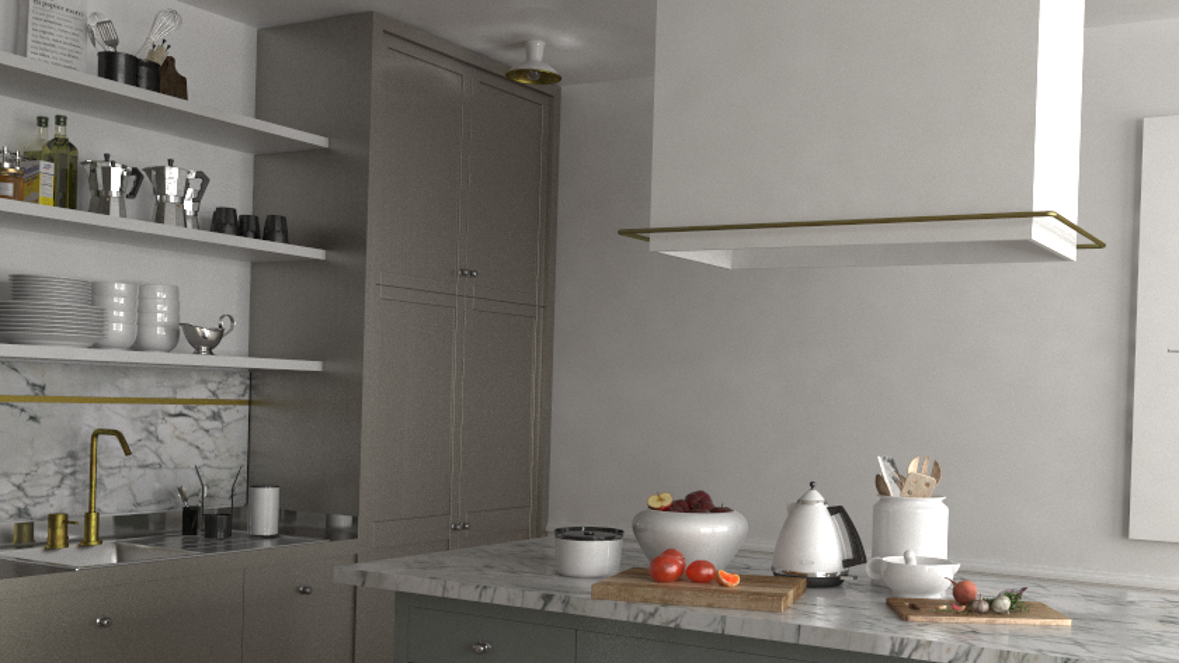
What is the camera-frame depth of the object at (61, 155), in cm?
349.7
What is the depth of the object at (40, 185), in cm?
346.2
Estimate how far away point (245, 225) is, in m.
3.99
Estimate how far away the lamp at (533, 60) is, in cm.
438.5
